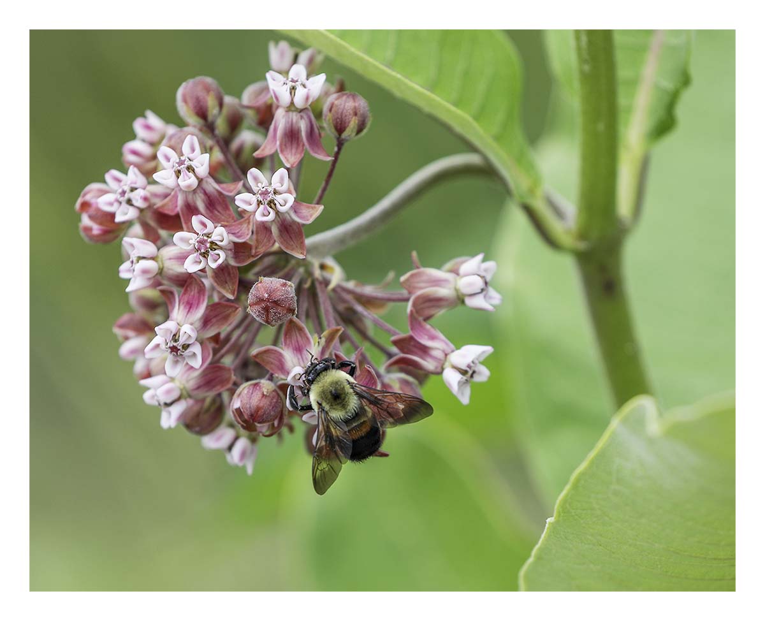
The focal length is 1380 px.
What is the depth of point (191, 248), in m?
0.181
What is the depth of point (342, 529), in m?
0.269
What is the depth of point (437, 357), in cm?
18.8
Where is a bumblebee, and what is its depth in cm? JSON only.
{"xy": [349, 416], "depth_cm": 19.0}
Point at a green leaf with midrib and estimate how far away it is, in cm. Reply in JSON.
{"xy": [448, 85], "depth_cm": 20.2}
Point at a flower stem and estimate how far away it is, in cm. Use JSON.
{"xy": [603, 217], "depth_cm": 20.5}
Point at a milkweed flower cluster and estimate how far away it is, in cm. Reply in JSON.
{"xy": [259, 264], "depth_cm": 18.9}
